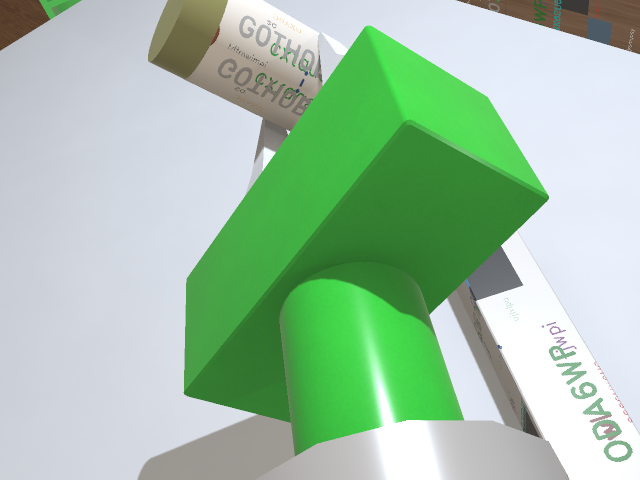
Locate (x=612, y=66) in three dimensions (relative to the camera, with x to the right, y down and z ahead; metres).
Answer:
(0.244, -0.145, 0.560)

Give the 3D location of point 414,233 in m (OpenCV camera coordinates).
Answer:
(0.025, -0.002, 0.180)

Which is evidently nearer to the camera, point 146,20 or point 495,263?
point 495,263

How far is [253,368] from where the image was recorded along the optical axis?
0.688 ft

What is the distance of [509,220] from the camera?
18.1 cm

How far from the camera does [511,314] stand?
0.384m

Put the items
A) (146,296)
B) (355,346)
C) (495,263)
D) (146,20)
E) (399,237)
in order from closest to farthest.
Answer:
(355,346) → (399,237) → (495,263) → (146,296) → (146,20)

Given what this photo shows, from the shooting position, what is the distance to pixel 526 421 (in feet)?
1.186

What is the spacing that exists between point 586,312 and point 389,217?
0.951ft

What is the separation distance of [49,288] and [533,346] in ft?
1.225

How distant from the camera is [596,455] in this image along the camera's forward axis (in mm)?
324

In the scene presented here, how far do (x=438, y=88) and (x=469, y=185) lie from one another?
34 millimetres

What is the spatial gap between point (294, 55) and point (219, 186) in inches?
12.26

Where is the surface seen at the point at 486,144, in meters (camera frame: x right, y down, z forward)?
(0.044, -0.025, 0.178)

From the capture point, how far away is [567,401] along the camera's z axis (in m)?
0.344

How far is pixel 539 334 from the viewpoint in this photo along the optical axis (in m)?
0.372

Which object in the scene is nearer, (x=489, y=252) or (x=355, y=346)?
(x=355, y=346)

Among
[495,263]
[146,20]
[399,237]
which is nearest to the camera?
[399,237]

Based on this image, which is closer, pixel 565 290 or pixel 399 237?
pixel 399 237

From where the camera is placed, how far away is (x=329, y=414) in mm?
150

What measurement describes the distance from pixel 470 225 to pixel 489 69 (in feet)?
1.479

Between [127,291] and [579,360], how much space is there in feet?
1.075

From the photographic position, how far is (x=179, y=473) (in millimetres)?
409
